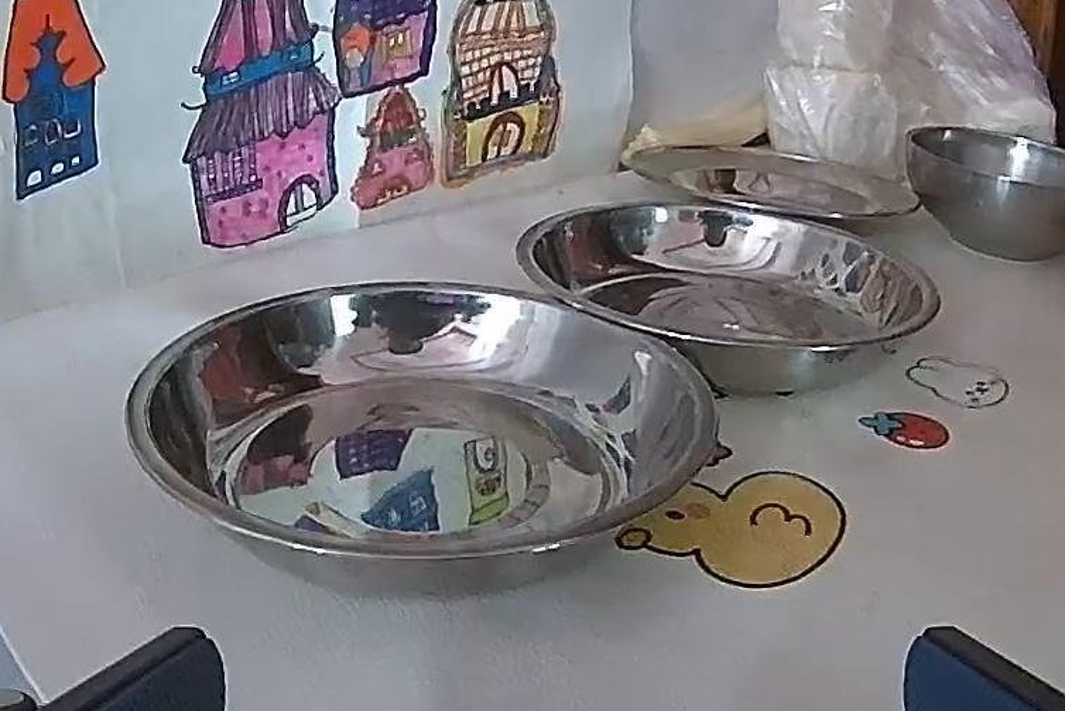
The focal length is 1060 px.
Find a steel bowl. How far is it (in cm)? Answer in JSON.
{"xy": [391, 438], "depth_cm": 30.9}
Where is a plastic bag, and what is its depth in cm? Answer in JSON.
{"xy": [893, 44], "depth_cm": 60.3}
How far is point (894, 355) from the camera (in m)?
0.412
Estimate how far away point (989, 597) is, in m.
0.269
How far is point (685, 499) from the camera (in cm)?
30.8
